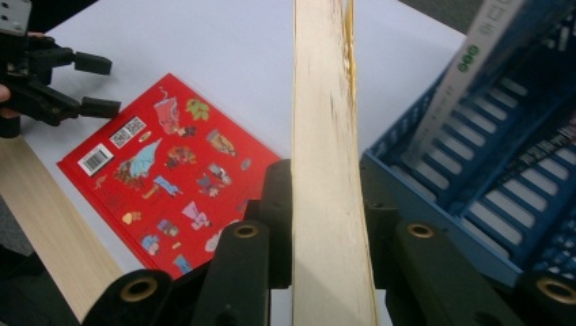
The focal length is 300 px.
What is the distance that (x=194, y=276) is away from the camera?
6.7 cm

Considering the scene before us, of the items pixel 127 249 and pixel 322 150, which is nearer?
pixel 322 150

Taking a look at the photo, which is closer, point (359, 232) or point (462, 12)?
point (359, 232)

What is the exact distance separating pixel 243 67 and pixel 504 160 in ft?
1.029

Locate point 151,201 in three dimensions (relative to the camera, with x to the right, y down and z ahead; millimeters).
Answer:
(-147, 42, 318)

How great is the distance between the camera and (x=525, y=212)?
297 millimetres

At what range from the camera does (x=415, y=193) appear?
22.4 centimetres

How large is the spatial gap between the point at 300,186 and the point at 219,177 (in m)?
0.256

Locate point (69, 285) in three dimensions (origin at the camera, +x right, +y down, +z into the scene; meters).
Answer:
(-0.235, 0.132, 0.316)

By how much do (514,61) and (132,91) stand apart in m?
0.435

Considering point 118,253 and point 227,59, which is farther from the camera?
point 227,59

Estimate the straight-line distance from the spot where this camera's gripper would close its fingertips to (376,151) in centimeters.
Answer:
17.0

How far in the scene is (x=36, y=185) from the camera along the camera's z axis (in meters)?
0.369

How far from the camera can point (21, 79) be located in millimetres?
300

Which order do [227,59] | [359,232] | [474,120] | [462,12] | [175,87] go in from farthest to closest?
[462,12] → [227,59] → [175,87] → [474,120] → [359,232]

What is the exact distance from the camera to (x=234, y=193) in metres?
0.316

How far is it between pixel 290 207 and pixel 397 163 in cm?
27.5

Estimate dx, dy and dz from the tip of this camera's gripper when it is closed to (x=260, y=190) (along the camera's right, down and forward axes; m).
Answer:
(-0.038, 0.023, 0.203)

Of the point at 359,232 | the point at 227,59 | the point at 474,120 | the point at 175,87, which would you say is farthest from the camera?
the point at 227,59

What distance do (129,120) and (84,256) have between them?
16.4 centimetres

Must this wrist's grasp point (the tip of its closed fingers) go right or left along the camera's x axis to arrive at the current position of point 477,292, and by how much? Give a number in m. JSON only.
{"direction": "right", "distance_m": 0.026}

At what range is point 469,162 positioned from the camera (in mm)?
322

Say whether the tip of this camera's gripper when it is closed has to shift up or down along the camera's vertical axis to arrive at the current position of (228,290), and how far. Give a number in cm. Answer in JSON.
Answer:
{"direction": "down", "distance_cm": 1.7}

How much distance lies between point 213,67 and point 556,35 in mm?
394

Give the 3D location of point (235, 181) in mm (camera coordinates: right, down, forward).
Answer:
(-56, 20, 322)

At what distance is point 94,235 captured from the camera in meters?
0.336

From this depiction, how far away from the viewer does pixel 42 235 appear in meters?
0.343
